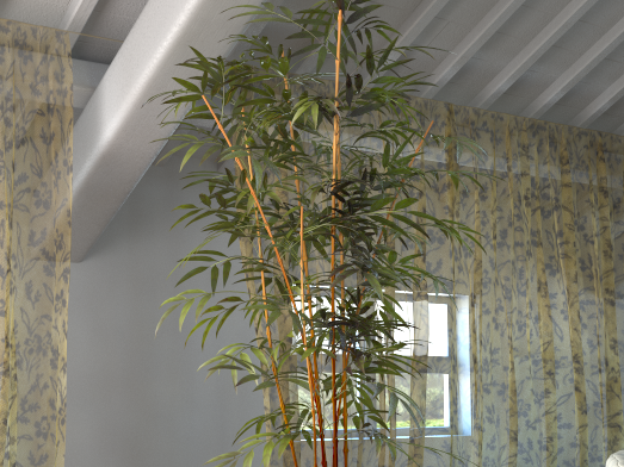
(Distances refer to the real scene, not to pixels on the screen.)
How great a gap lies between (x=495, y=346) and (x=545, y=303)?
175 inches

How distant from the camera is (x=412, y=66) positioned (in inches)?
231

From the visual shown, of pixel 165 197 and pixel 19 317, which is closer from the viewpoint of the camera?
pixel 165 197

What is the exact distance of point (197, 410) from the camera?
582cm

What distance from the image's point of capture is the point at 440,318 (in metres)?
10.2

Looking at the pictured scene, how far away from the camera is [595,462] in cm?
1064

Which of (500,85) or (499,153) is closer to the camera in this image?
(500,85)

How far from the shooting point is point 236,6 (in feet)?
13.1

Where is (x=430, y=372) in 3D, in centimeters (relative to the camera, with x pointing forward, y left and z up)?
(1017, -112, -133)

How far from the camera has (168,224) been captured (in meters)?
5.86

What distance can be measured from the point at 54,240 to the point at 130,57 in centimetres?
613

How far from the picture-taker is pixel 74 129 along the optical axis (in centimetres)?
498

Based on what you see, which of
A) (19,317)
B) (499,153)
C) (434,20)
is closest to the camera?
(434,20)

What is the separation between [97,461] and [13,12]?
7.61 feet

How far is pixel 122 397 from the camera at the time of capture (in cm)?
556

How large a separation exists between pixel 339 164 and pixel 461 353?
6.71 metres

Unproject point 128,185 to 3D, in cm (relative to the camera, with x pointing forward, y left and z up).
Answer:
(503, 88, 23)

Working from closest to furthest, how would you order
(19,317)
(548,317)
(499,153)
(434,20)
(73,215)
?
(73,215) < (434,20) < (19,317) < (499,153) < (548,317)

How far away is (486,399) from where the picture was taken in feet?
32.1

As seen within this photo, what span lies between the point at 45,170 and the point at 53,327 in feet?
6.16

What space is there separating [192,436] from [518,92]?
109 inches

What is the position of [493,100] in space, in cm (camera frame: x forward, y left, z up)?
(626, -103, 76)
